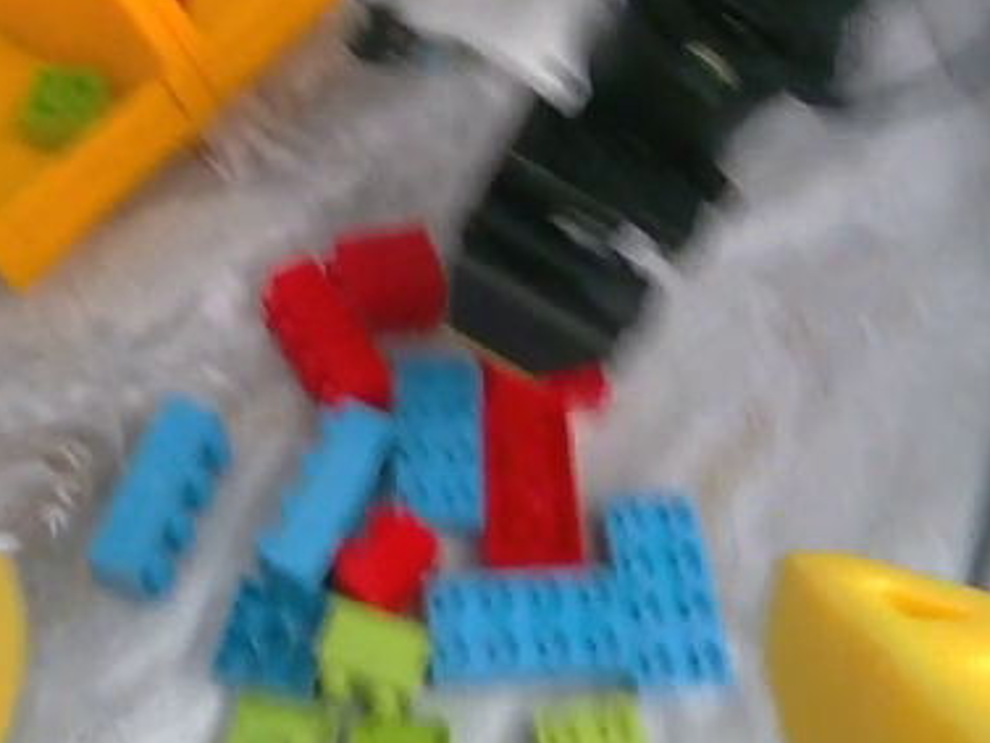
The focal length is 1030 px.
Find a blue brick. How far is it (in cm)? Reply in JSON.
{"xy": [145, 526], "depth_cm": 33.6}
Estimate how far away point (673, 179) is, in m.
0.29
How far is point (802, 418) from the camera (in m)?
0.40
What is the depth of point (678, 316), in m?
0.43
